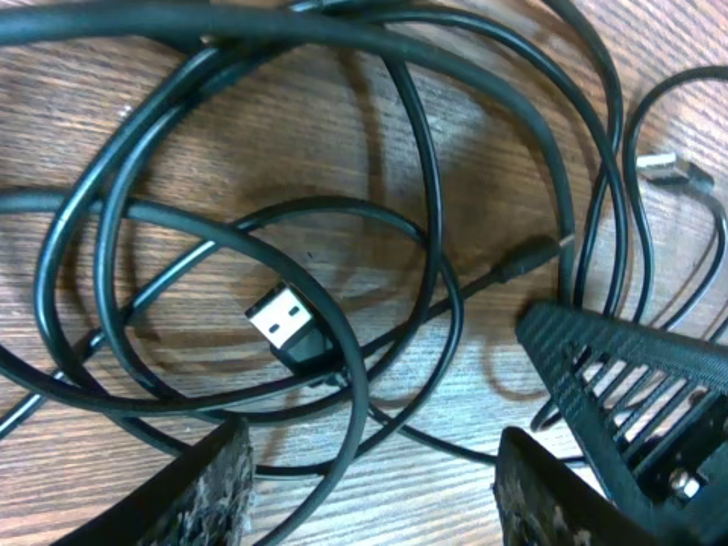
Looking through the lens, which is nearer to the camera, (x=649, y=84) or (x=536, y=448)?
(x=536, y=448)

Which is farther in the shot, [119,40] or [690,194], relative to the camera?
[690,194]

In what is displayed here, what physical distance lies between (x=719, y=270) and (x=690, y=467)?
0.130 metres

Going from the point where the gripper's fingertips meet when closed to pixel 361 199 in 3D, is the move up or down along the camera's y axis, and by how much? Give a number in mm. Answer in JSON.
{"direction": "up", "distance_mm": 51}

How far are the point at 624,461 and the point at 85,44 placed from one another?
0.159 m

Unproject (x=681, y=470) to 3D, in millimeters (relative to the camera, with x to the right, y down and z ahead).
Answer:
(86, 53, 128)

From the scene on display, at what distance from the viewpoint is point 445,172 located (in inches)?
4.91

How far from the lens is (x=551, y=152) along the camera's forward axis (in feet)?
0.437

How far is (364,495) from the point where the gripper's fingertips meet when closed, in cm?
8.9

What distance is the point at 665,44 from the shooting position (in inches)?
5.56

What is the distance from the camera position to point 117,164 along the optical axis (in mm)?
86

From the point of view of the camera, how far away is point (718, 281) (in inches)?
9.06

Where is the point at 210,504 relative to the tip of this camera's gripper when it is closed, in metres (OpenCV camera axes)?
(-0.025, 0.001, -0.021)

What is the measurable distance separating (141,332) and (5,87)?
0.168 feet

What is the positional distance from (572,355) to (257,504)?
10.7 centimetres

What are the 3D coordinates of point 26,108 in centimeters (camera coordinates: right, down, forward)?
(-5.4, -2.6, 8.0)

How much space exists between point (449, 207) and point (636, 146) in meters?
0.071

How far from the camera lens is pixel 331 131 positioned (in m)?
0.106

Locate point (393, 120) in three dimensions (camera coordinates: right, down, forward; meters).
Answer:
(0.007, -0.035, 0.112)

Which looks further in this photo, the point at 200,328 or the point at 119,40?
the point at 200,328

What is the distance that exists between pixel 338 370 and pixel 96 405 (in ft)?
0.179

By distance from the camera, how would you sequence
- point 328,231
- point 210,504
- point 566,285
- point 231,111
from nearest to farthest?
point 210,504, point 231,111, point 328,231, point 566,285

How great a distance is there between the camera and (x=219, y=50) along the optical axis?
0.084 meters

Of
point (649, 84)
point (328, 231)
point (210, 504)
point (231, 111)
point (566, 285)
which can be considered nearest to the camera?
point (210, 504)

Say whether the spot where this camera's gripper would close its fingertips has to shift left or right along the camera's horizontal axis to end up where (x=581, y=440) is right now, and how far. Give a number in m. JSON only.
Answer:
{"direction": "right", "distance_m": 0.063}

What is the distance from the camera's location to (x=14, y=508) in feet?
0.365

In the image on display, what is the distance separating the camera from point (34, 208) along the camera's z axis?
8.6 centimetres
